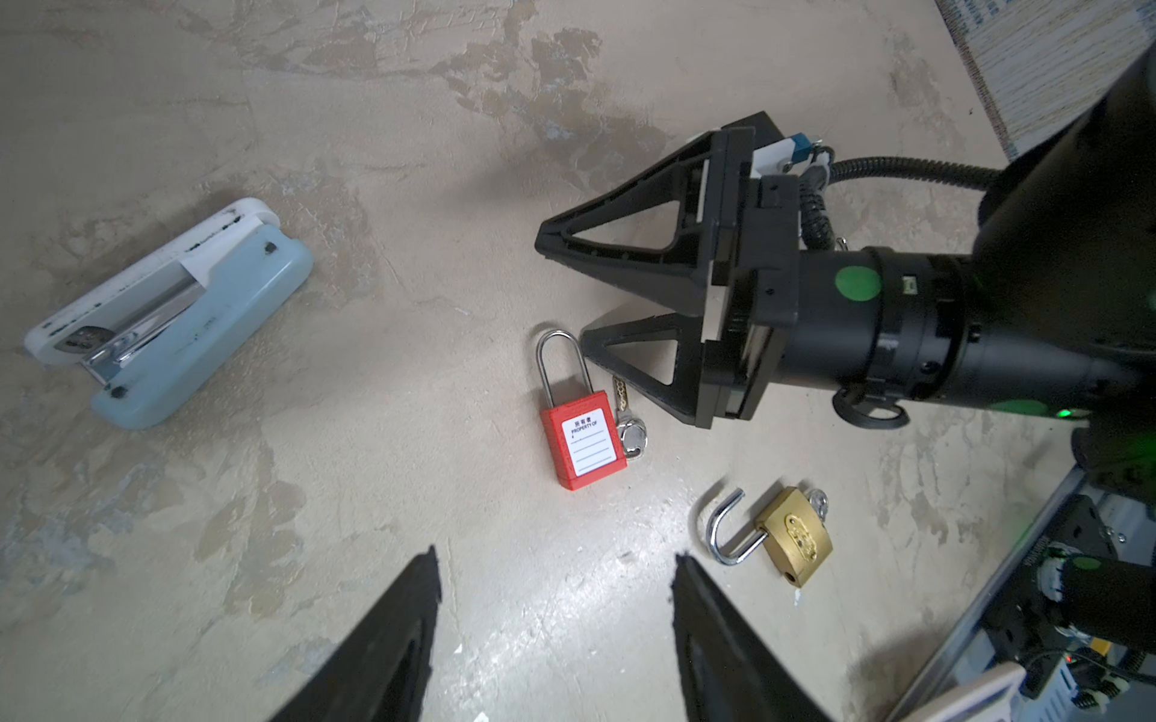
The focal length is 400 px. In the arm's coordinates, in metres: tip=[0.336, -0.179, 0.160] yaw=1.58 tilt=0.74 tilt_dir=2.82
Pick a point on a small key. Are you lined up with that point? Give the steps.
Small key: pixel (631, 435)
Where the gripper would land if it went straight down: (477, 502)
Offset right in the image ≈ 0.097 m
Offset up in the image ≈ 0.035 m
Image right, in the arm's axes = (cos(yaw), sin(yaw)) = (cos(1.58), sin(1.58)) = (-0.009, 1.000)
Image up, in the arm's axes = (-sin(yaw), cos(yaw)) = (-1.000, -0.009)
Move = offset right * image right + offset up * image up = 0.097 * (-0.009, 1.000) + 0.035 * (-1.000, -0.009) = (-0.036, 0.097) m
New position = tip + move = (0.336, -0.179) + (-0.036, 0.097) = (0.300, -0.082) m
Length of the move = sqrt((-0.036)^2 + 0.097^2) = 0.103 m
Lined up (within 0.02 m)? 0.103 >= 0.02, so no
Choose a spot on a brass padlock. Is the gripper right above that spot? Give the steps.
Brass padlock: pixel (795, 537)
Where the gripper would land if it went straight down: (477, 502)
Offset right in the image ≈ 0.215 m
Offset up in the image ≈ -0.028 m
Image right, in the arm's axes = (cos(yaw), sin(yaw)) = (cos(1.58), sin(1.58)) = (-0.009, 1.000)
Image up, in the arm's axes = (-sin(yaw), cos(yaw)) = (-1.000, -0.009)
Move = offset right * image right + offset up * image up = 0.215 * (-0.009, 1.000) + (-0.028) * (-1.000, -0.009) = (0.026, 0.215) m
New position = tip + move = (0.336, -0.179) + (0.026, 0.215) = (0.362, 0.036) m
Length of the move = sqrt(0.026^2 + 0.215^2) = 0.217 m
Lined up (within 0.02 m)? 0.217 >= 0.02, so no
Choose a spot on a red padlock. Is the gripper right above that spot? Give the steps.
Red padlock: pixel (583, 447)
Where the gripper would land if it went straight down: (477, 502)
Offset right in the image ≈ 0.057 m
Offset up in the image ≈ 0.028 m
Image right, in the arm's axes = (cos(yaw), sin(yaw)) = (cos(1.58), sin(1.58)) = (-0.009, 1.000)
Image up, in the arm's axes = (-sin(yaw), cos(yaw)) = (-1.000, -0.009)
Move = offset right * image right + offset up * image up = 0.057 * (-0.009, 1.000) + 0.028 * (-1.000, -0.009) = (-0.029, 0.057) m
New position = tip + move = (0.336, -0.179) + (-0.029, 0.057) = (0.307, -0.122) m
Length of the move = sqrt((-0.029)^2 + 0.057^2) = 0.064 m
Lined up (within 0.02 m)? 0.064 >= 0.02, so no
